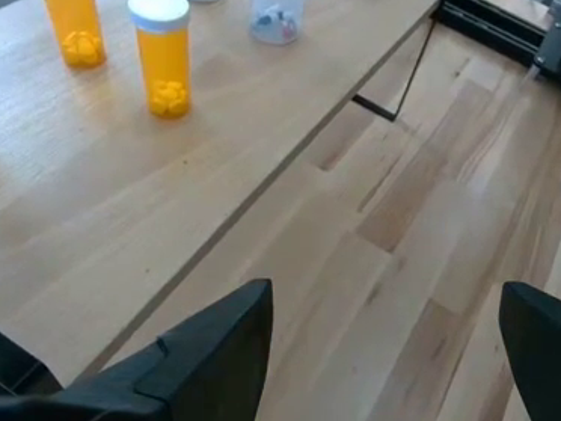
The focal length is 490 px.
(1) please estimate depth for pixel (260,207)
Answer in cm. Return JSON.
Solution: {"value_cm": 43}
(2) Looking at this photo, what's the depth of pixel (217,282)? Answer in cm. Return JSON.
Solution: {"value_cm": 38}
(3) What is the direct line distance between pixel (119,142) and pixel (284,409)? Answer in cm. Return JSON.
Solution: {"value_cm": 20}
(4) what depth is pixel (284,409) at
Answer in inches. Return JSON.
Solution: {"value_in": 13}
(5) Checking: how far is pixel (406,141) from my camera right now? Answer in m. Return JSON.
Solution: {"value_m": 0.50}
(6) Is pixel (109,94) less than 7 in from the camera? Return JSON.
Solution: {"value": false}
